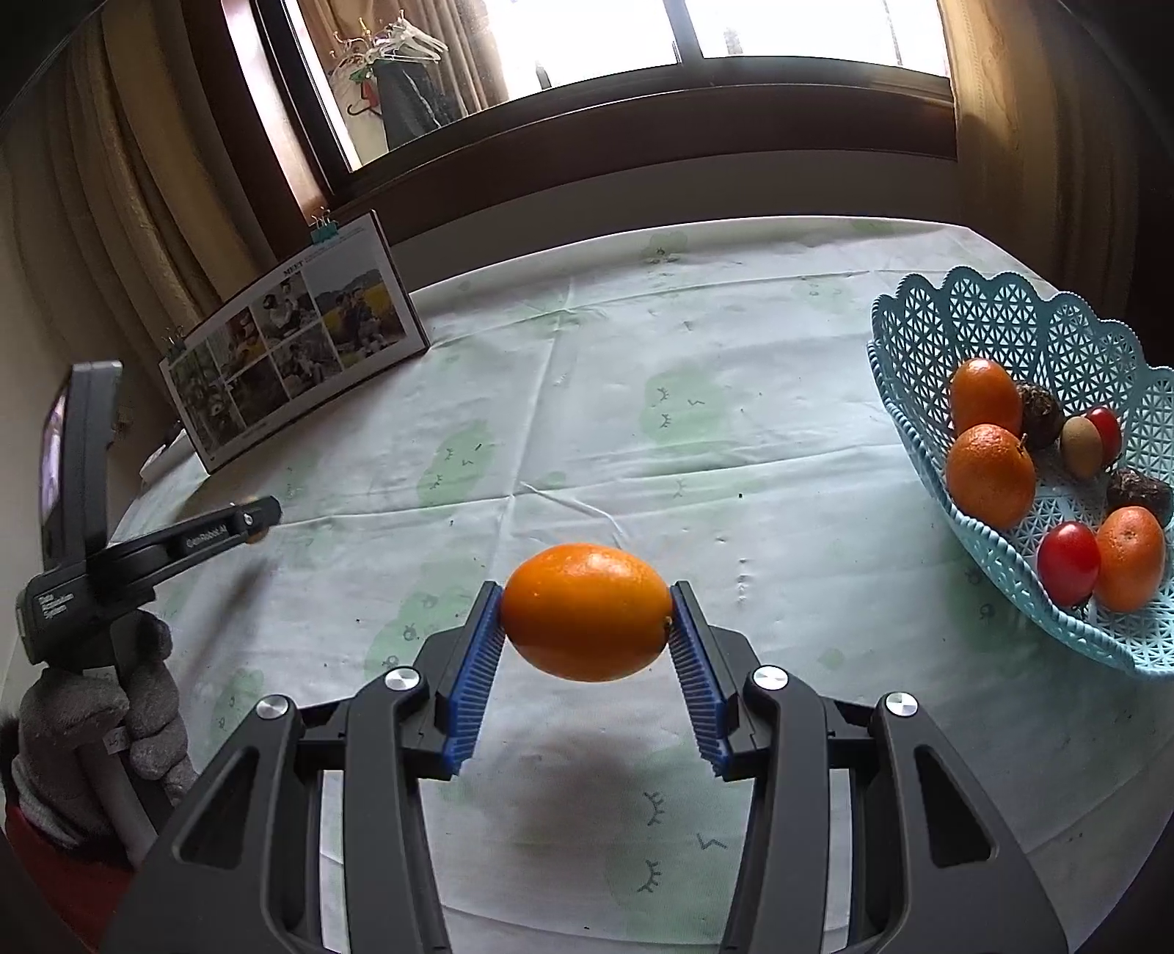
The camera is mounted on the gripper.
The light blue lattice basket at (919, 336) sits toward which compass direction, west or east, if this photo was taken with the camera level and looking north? East
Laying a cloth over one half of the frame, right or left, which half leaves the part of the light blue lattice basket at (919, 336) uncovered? Left
